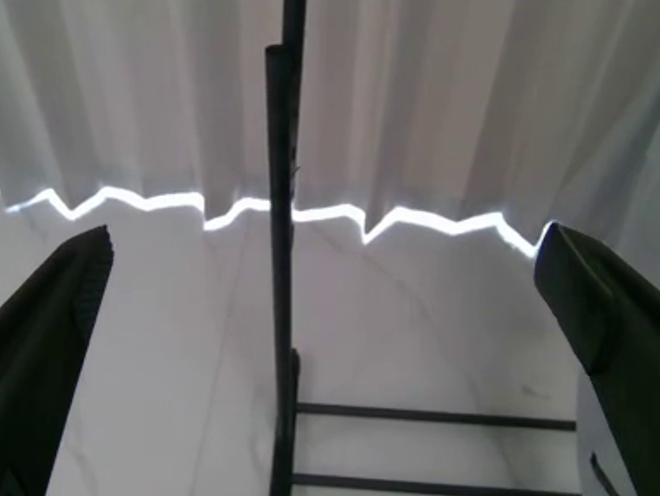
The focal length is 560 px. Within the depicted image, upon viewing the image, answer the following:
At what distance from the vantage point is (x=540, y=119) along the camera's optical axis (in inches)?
52.10

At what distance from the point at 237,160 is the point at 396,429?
78.5cm

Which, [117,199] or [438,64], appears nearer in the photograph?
[438,64]

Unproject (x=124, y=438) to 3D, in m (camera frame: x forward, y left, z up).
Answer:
(1.009, 0.390, -0.360)

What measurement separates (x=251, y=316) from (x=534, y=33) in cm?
85.4

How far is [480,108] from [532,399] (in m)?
0.65

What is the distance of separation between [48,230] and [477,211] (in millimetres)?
1147

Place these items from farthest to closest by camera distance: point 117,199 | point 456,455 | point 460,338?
point 117,199 > point 460,338 > point 456,455

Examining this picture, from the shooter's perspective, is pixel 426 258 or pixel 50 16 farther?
pixel 426 258

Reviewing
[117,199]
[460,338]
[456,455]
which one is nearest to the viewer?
[456,455]

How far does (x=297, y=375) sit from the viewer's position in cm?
112.9

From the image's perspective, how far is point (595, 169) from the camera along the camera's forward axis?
133.7 cm

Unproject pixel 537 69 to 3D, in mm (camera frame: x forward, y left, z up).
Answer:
(1265, -448, 389)

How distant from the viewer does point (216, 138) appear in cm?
138.0

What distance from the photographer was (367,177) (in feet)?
4.84

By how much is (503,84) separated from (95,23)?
92.7cm

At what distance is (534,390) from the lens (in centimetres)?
115.8

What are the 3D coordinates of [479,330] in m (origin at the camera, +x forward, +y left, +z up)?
(1.279, -0.329, -0.186)

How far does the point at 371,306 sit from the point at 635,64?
754 millimetres

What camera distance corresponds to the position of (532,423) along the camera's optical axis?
3.602 feet

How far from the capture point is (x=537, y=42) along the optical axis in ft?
3.97

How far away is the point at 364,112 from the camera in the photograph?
4.456 feet
